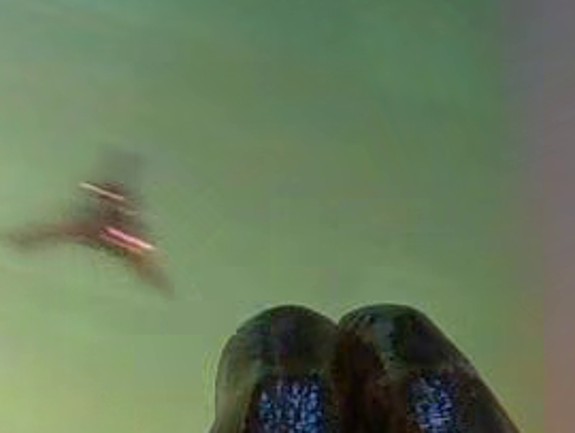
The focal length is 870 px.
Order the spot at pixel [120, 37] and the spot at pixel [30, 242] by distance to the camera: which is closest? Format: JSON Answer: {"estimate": "spot at pixel [30, 242]"}
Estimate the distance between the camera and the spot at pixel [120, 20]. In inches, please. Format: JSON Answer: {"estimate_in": 18.5}
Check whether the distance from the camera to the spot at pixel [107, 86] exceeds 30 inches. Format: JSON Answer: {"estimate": false}
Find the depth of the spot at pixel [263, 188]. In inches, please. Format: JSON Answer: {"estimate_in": 15.8}
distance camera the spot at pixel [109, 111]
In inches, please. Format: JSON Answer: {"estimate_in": 16.2}
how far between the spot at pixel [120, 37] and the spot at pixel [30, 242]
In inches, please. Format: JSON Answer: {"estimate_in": 6.1}
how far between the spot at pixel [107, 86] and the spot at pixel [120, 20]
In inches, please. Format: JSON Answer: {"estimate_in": 2.4}
